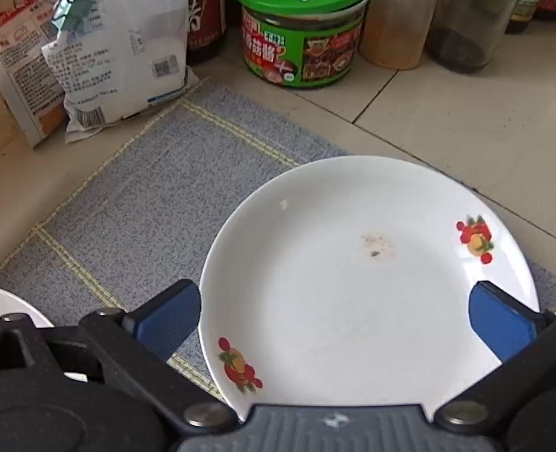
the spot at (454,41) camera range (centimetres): 33.2
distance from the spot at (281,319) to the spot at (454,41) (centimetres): 27.2
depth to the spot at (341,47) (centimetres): 30.9
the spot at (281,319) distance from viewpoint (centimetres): 24.2
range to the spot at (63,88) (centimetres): 26.8
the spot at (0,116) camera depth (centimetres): 23.1
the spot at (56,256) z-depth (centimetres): 26.0
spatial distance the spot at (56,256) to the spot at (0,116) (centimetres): 9.5
